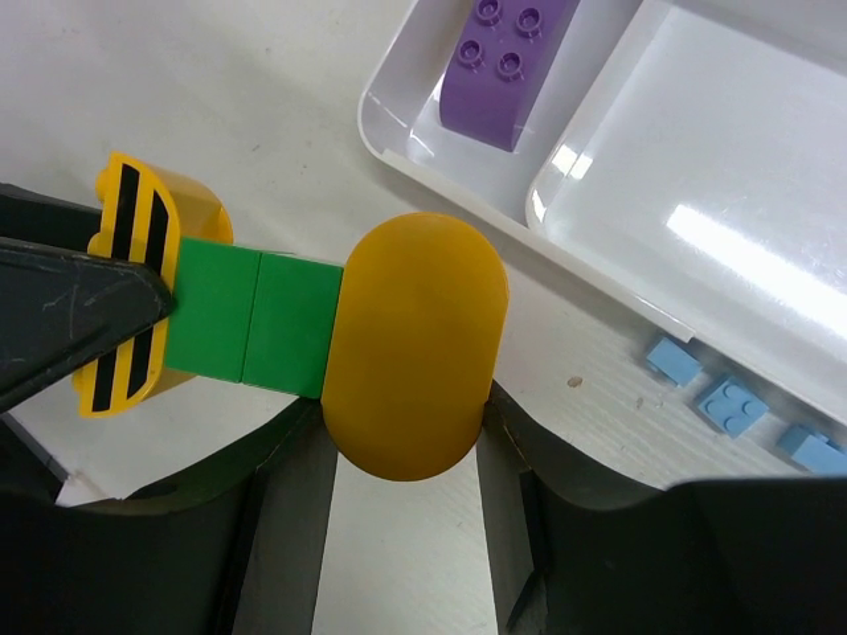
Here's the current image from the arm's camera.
closer to camera (the purple brick at (510,40) vs the green brick at (295,303))	the green brick
true distance the green brick at (295,303) to the purple brick at (510,40)	131mm
the green brick at (295,303) real width	18mm
the green brick at (295,303) tip-to-tip length	31mm
